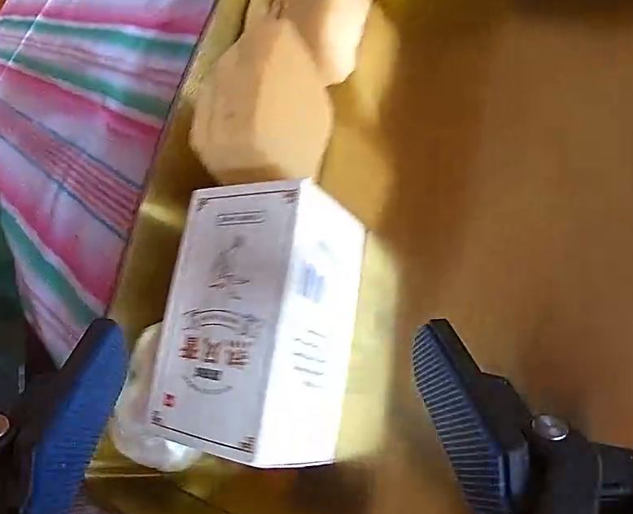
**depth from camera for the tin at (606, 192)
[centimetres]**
17 centimetres.

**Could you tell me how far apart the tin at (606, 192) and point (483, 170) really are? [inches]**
2 inches.

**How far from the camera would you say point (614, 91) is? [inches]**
7 inches.

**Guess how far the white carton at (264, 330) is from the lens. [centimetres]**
16 centimetres.

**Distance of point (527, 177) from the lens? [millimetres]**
183 millimetres.

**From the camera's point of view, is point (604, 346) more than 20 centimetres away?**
No.

